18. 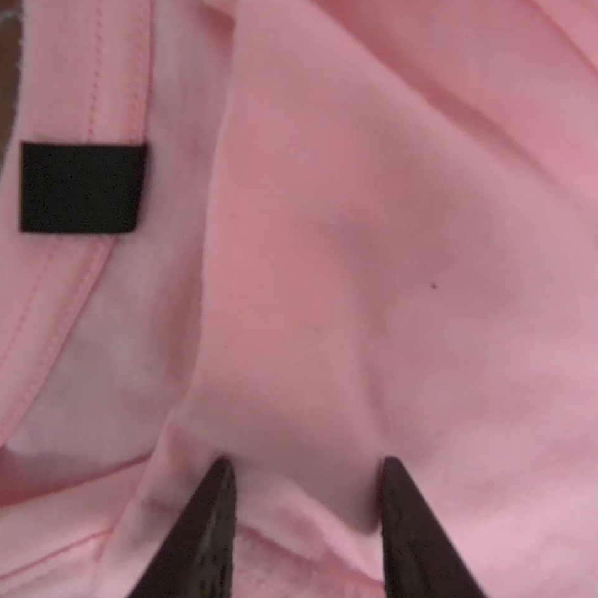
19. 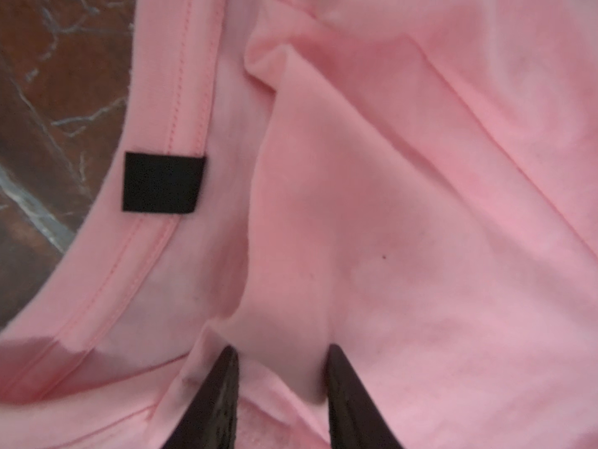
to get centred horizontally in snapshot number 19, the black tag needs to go right.
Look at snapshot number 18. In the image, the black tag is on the left.
